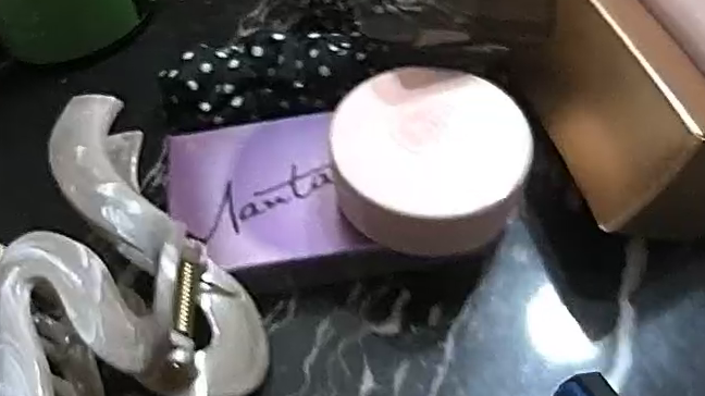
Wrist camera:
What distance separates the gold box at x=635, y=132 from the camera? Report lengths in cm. approximately 14.6 centimetres
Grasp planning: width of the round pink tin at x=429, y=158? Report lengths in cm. approximately 4.8 centimetres
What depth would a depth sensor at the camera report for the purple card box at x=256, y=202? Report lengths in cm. approximately 18.2 centimetres
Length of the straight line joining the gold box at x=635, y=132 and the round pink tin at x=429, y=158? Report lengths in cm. approximately 5.3 centimetres
